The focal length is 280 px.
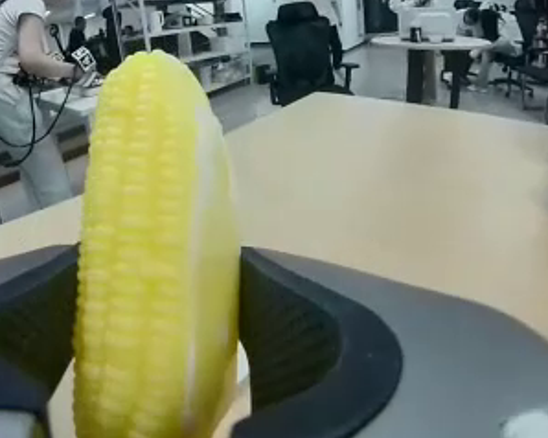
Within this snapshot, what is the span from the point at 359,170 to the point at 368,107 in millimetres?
320

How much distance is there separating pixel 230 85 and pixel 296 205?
4216 mm

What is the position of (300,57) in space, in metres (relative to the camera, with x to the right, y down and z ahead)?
(0.282, -1.212, 2.013)

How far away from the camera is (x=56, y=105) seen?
86.4cm

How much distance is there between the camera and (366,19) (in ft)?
16.693

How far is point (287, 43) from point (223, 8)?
99.01 inches

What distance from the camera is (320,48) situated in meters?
1.992

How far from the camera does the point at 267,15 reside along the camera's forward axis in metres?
4.626

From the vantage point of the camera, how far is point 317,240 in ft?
1.161

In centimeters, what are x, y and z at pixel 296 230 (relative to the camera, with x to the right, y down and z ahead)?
(2.8, 1.5, 36.5)

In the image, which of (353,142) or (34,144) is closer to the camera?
(353,142)

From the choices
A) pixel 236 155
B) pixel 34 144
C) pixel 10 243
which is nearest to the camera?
pixel 10 243

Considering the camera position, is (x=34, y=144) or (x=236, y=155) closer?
(x=236, y=155)

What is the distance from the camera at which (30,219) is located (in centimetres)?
31.2

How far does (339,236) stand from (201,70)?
3.511 metres

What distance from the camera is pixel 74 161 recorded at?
1.948m

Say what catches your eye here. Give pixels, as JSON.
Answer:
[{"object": "cob", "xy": [149, 275]}]

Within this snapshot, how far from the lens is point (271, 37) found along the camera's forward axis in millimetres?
1926
